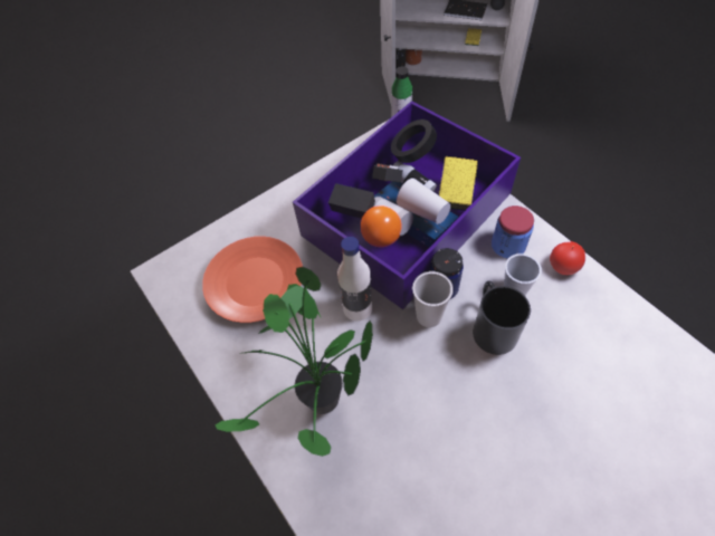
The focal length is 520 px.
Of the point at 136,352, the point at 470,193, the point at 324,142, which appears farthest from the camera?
the point at 324,142

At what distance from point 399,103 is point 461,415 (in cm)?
76.7

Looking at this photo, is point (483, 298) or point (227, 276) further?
point (227, 276)

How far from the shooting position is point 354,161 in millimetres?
1190

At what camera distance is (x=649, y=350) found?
3.289ft

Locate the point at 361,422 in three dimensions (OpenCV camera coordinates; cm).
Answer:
(0.7, 28.3, 95.9)

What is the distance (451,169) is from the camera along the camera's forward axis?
116.0 centimetres

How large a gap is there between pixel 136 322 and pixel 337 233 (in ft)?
4.20

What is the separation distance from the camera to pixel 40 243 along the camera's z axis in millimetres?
2239

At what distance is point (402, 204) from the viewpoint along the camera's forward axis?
110.6 centimetres

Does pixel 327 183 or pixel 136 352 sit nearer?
pixel 327 183

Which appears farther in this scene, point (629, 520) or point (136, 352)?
point (136, 352)

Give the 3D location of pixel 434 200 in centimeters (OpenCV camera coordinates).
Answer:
(15.6, -13.8, 106.9)

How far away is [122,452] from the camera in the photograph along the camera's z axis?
173.6cm

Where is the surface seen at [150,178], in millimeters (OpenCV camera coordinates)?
(-954, -414, 2412)

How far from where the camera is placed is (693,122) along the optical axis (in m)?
2.40

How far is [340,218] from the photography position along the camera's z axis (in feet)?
3.99

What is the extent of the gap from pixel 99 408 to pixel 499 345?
1478mm

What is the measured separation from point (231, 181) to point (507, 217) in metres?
1.59

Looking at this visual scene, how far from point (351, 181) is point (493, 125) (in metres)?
1.48

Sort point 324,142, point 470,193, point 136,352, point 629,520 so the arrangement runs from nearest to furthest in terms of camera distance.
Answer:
point 629,520 < point 470,193 < point 136,352 < point 324,142

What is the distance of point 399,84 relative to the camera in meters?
1.26

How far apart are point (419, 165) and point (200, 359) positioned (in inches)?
26.86
